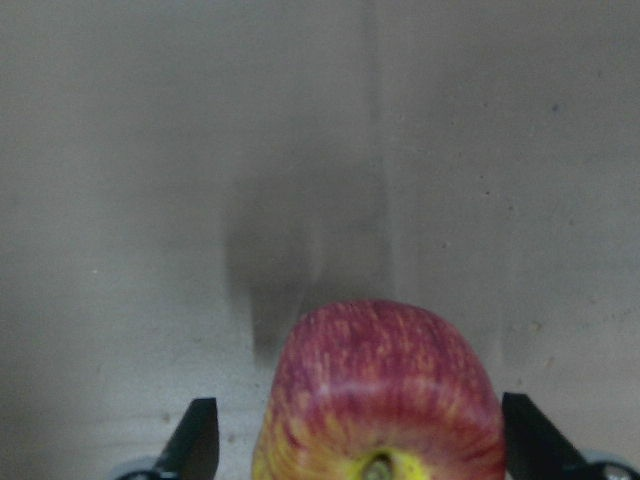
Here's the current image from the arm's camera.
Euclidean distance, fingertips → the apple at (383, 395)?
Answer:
2.4 inches
